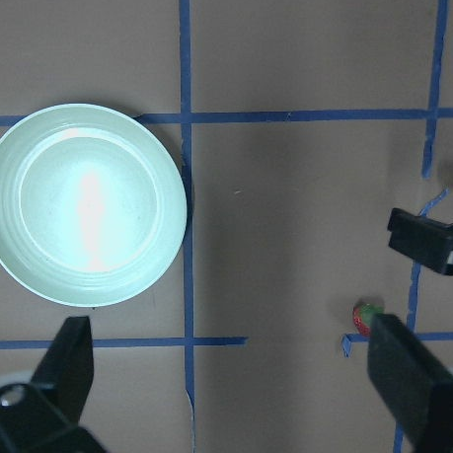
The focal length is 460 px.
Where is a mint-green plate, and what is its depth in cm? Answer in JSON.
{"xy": [82, 196], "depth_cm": 45.6}
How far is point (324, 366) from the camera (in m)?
0.508
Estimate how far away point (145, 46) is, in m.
0.429
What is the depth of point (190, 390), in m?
0.513
